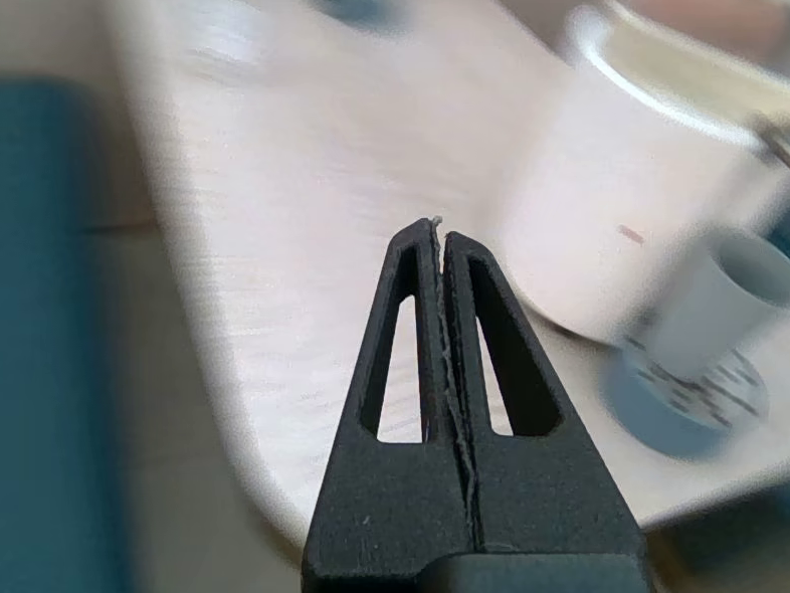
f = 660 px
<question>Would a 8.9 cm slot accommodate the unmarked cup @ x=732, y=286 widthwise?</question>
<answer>Yep.</answer>
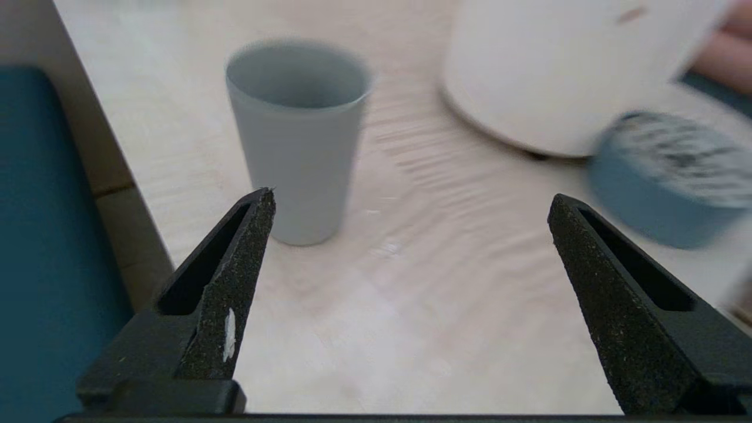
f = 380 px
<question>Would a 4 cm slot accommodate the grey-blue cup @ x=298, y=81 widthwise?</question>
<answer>Nope.</answer>
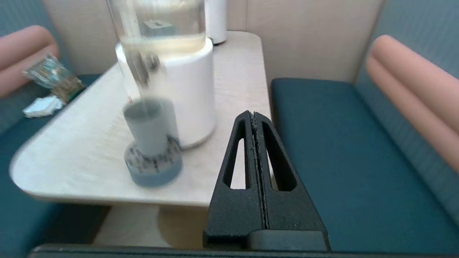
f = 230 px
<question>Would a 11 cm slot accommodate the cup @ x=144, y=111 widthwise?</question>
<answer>Yep.</answer>
